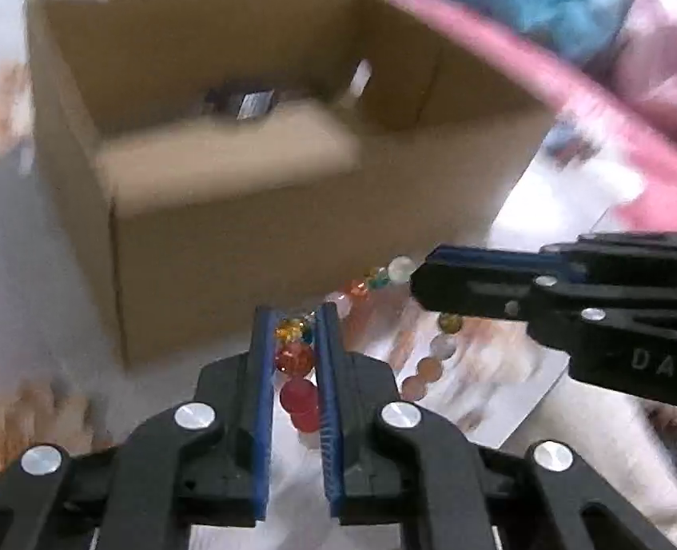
In this photo, does the point at [495, 480] lie less than 34 mm from the point the shot was taken from? (Y/N)
N
Could you estimate how far the point at [197, 448] is from the camera? No need to be exact.
~73 mm
The point at [232, 68] — depth? No need to be exact.
~402 mm
Estimate the distance that separates the point at [385, 545] and the point at [197, 448]. No need to be exact.
~169 mm
Does the point at [385, 545] fall at a range of less than 300 mm from the camera? (Y/N)
Y
